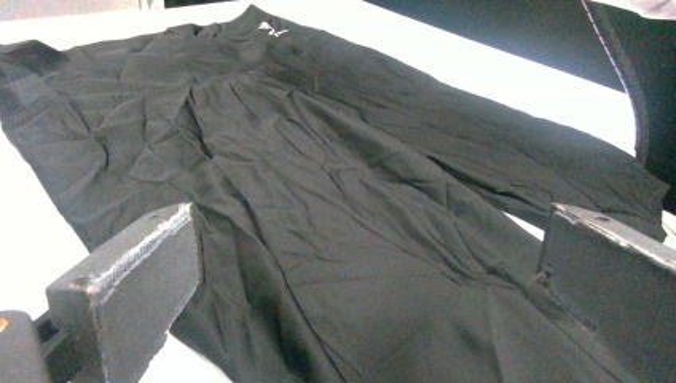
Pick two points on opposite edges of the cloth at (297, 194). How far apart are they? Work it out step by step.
Real size ≈ 44.5 cm
Edges: (48, 194), (664, 194)
Size in the image = 664 − 48 = 616 px
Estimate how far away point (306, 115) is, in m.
0.279
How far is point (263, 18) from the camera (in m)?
0.427
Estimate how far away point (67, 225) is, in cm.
17.1
